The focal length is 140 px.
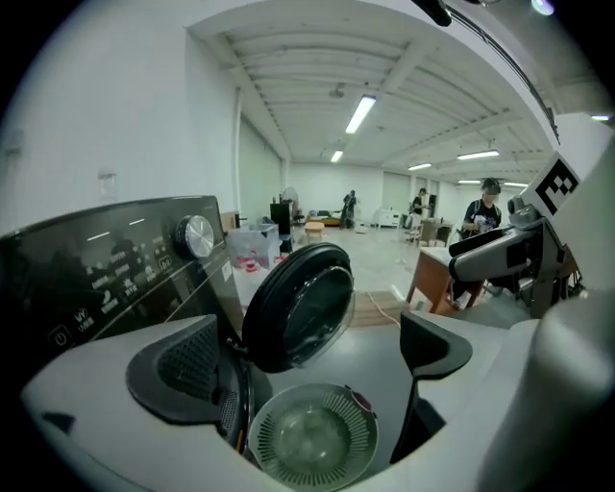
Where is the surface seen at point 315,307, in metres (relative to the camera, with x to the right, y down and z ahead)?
(0.012, 0.177, 0.390)

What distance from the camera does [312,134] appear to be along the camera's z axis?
3227 mm

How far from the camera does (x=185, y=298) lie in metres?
0.154

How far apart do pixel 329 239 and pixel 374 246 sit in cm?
127.6

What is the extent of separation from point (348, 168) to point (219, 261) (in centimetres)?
608.0

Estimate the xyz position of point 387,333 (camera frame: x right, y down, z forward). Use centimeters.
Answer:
(50.9, 59.2, 81.5)

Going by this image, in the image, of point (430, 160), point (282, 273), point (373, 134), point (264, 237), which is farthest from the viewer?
point (430, 160)

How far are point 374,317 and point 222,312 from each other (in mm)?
1178

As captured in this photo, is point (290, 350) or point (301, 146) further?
point (301, 146)

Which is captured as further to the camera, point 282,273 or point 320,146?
point 320,146

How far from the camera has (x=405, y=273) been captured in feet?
7.239

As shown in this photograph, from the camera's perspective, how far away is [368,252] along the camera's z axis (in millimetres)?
3232

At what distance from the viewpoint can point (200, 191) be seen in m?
1.066

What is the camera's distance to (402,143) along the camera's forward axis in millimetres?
3064

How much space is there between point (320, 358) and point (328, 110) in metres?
3.537

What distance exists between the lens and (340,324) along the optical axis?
510 mm

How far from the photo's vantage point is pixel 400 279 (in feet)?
6.700
